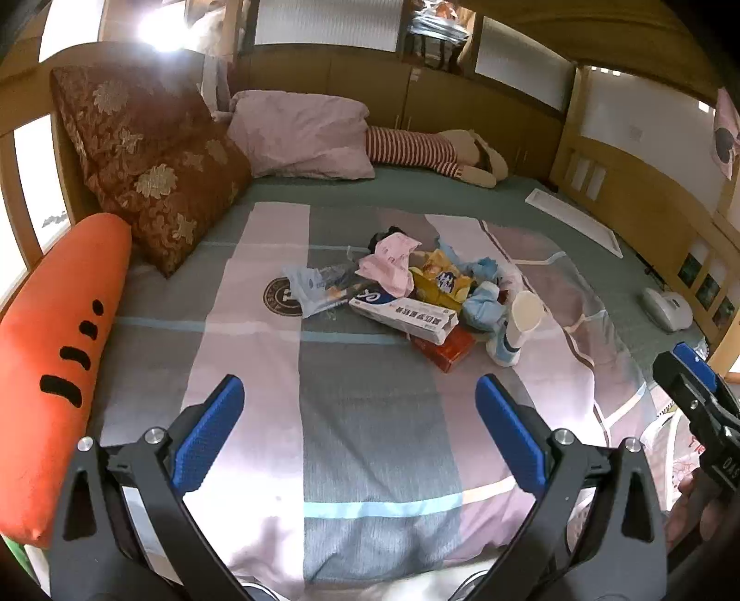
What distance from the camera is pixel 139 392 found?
235 millimetres

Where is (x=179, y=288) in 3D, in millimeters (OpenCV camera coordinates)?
(-269, -15, 366)

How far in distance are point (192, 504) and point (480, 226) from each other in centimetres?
75.9

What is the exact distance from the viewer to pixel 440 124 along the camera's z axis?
1207mm

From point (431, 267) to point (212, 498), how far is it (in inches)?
15.91

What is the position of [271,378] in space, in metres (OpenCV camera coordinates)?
(-0.093, 0.085, 0.285)

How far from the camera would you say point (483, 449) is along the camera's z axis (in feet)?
0.806

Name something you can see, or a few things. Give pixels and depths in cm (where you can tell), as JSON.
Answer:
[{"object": "white carton", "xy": [403, 318], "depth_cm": 31.6}, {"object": "orange carrot cushion", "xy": [56, 365]}, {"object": "yellow snack wrapper", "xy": [440, 278], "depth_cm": 40.4}, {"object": "brown floral pillow", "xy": [148, 162], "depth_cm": 33.9}, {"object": "red box", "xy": [445, 350], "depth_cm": 32.0}, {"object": "pink pillow", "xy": [301, 134], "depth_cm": 75.7}]

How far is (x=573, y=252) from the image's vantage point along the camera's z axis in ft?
2.217

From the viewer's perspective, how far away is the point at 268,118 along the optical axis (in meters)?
0.736

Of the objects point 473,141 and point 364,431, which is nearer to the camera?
point 364,431

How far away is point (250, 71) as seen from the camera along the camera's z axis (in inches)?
36.60

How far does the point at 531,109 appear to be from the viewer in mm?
1139

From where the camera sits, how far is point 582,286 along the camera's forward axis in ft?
1.660

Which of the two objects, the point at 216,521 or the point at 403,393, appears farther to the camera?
the point at 403,393

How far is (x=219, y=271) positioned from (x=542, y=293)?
1.917 ft

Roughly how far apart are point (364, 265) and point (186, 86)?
598mm

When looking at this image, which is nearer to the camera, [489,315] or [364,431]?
[364,431]
